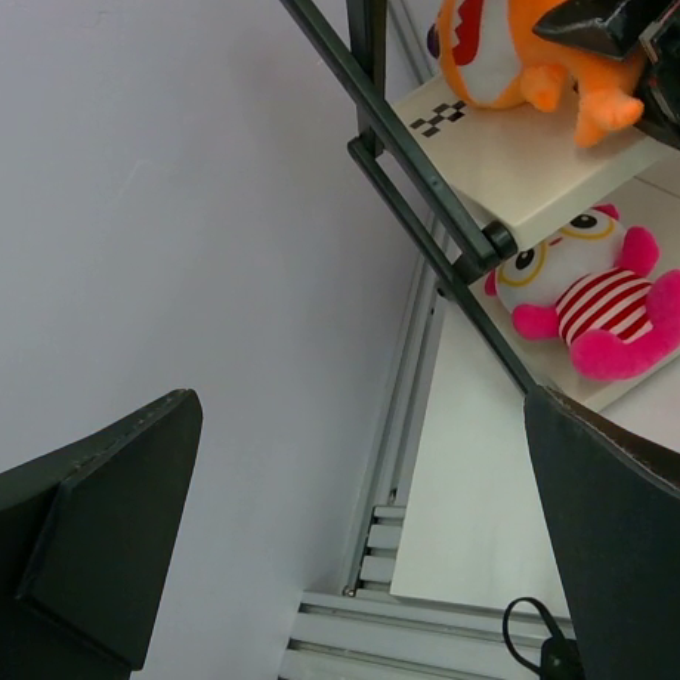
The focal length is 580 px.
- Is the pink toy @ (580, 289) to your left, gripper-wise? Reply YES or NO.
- NO
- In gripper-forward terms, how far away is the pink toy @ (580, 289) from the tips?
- approx. 25.0 cm
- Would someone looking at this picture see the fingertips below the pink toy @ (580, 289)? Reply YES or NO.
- YES
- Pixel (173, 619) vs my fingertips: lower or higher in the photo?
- lower
